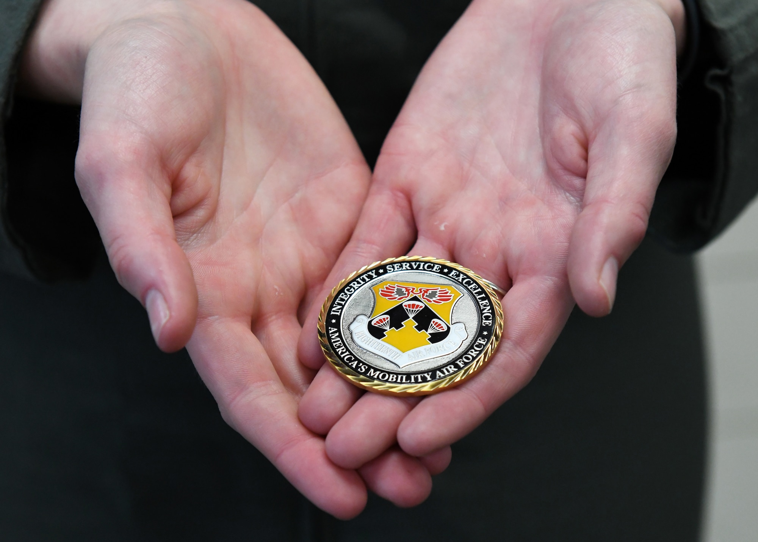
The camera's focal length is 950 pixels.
**Looking at the round medallion located at (x=411, y=325), how wide is it (inches)?**
1.8 inches

